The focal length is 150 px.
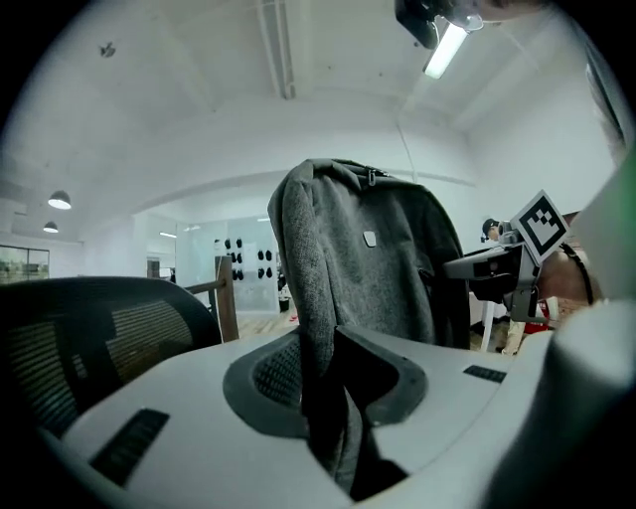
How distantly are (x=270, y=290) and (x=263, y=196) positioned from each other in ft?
7.58

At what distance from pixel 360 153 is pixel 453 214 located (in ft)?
4.69

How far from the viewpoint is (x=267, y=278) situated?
3424 mm

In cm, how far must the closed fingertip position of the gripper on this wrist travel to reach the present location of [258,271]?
363.9

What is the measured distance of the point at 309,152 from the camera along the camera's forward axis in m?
1.48

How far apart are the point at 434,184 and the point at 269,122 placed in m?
2.23

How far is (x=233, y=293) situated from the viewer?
157.3 cm

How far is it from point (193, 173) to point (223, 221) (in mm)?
2171

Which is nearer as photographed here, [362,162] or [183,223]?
[362,162]

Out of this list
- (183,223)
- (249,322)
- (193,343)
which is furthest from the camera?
(183,223)

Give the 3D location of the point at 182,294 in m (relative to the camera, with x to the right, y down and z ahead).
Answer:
(-0.208, 0.064, 0.175)

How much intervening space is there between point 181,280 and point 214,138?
3501 millimetres

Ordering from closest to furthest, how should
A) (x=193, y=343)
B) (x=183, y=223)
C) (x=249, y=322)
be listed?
(x=193, y=343)
(x=249, y=322)
(x=183, y=223)

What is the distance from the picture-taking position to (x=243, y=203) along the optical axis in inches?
134.21

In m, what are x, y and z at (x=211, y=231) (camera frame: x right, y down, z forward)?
(-2.844, -0.564, 3.399)

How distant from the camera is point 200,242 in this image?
3382 mm

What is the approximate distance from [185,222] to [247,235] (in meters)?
2.01

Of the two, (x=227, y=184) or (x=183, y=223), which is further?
(x=183, y=223)

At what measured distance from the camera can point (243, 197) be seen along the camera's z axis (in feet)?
11.19

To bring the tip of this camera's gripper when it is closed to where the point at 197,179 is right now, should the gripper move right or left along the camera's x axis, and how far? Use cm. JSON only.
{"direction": "left", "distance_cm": 152.7}

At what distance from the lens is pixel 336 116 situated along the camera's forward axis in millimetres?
1510

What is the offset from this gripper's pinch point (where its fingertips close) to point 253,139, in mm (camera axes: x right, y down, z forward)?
(-807, -1419, 1362)

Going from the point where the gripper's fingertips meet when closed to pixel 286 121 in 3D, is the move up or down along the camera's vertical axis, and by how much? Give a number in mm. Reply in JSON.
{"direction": "up", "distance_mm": 1680}

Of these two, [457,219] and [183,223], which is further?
[183,223]

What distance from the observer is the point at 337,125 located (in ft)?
4.94

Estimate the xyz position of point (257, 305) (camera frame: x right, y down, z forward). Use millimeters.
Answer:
(-1529, 1303, 3417)

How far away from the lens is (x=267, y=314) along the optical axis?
10.945 ft
